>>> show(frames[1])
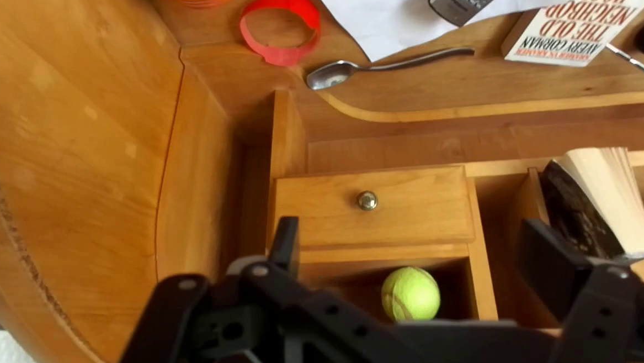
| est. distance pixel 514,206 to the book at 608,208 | 4.9 inches. |
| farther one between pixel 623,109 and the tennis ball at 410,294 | Pixel 623,109. |
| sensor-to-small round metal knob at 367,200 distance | 15.9 inches. |
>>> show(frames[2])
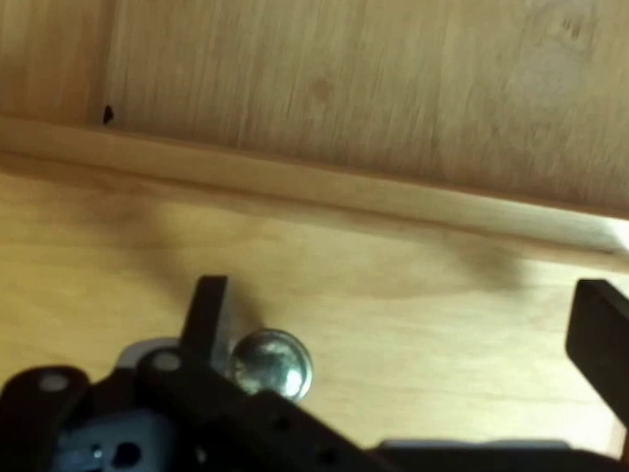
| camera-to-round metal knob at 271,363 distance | 6.1 inches. |
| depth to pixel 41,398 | 4.0 inches. |
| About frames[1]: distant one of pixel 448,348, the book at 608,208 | The book at 608,208. |
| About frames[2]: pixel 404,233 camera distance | 6.6 inches. |
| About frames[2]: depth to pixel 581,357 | 6.2 inches. |
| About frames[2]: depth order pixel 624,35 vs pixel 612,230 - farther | Pixel 624,35. |
